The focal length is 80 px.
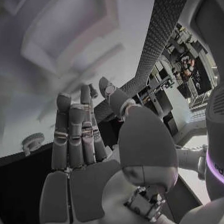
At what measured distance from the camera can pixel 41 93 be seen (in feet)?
0.248

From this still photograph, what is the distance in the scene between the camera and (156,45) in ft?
0.518

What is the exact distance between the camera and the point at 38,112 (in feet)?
0.311

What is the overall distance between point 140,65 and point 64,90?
0.205 m

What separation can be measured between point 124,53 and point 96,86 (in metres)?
0.074

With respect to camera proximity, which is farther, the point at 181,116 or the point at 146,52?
the point at 181,116

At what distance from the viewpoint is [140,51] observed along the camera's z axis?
141mm

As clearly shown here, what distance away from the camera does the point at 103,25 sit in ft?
0.203

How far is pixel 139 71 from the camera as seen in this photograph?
248 millimetres

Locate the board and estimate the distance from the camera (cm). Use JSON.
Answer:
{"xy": [59, 43], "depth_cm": 5.1}

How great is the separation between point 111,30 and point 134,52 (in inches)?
2.97

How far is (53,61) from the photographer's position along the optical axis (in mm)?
60

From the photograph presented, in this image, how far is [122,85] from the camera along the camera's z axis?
0.255 meters

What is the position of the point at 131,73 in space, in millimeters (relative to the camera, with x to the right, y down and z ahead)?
(57, -89, 217)

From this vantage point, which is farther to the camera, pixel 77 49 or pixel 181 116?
pixel 181 116

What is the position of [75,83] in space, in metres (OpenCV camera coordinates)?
(-0.054, -0.035, 0.109)

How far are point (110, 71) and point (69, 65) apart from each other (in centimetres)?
8.1

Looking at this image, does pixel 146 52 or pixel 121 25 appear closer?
pixel 121 25
